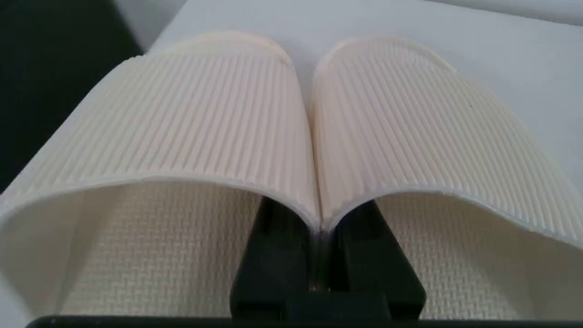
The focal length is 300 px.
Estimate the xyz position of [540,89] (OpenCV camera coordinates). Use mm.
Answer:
(217, -62, 254)

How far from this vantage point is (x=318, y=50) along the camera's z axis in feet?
0.93

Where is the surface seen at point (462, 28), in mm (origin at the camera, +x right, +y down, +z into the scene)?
(164, -126, 280)

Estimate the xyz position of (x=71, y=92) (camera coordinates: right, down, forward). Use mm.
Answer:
(-271, -86, 368)

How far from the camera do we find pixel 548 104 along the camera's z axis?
246 mm

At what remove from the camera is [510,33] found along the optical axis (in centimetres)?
27.2

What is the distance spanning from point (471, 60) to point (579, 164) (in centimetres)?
11.9

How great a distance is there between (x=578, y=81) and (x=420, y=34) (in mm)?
140

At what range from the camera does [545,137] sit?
0.752 feet

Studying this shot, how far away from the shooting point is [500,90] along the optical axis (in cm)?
25.5

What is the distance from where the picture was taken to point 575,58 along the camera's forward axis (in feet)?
0.87

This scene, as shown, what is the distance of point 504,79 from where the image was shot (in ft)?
0.86

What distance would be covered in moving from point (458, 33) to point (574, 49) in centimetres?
9.9

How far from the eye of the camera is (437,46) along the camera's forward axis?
0.28 metres

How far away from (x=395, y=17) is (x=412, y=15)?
0.050ft

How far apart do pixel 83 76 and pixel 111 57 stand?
50 mm

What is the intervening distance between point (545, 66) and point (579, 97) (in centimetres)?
3.8

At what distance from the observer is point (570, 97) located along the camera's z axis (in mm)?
250
